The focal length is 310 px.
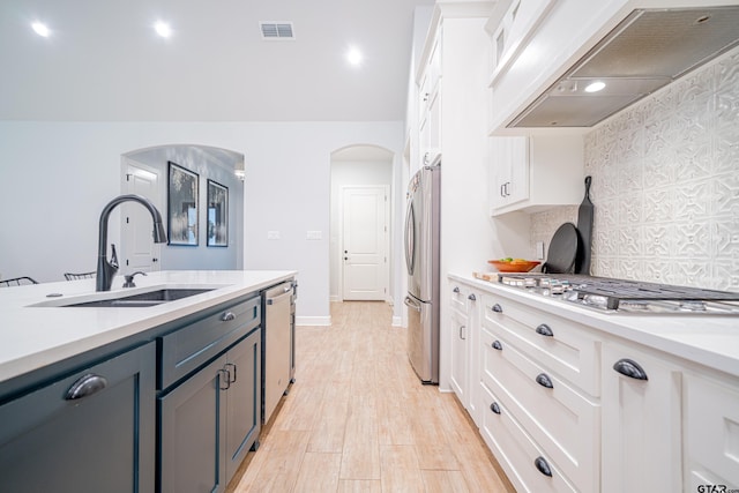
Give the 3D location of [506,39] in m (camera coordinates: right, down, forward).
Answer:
(0.74, -1.12, 1.71)

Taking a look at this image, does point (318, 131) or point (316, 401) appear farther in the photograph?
point (318, 131)

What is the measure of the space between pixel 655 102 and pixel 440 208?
1.24 metres

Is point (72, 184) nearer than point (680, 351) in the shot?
No

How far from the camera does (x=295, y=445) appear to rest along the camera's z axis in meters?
1.63

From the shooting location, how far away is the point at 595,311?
810 mm

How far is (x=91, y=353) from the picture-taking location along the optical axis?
0.60 metres

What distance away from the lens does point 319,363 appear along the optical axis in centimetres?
286

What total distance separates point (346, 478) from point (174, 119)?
4.84 metres

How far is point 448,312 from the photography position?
2240 millimetres

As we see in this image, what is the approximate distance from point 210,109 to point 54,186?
247 centimetres

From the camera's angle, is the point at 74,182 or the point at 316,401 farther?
the point at 74,182

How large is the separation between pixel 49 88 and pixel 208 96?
2005 mm

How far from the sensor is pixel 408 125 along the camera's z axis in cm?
388

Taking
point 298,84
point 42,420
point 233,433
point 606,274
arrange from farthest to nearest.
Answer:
1. point 298,84
2. point 606,274
3. point 233,433
4. point 42,420

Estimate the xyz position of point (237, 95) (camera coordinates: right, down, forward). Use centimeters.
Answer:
(-171, -196, 406)

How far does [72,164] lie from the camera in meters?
4.39

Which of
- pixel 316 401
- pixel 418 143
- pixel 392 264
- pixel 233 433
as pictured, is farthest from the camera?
pixel 392 264

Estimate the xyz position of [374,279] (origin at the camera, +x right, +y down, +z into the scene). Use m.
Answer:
(0.10, 0.67, 6.27)

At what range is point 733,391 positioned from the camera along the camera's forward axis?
0.49 m

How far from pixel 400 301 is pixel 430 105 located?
2561 mm

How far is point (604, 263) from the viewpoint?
1618 mm

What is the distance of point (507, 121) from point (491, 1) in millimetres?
1244
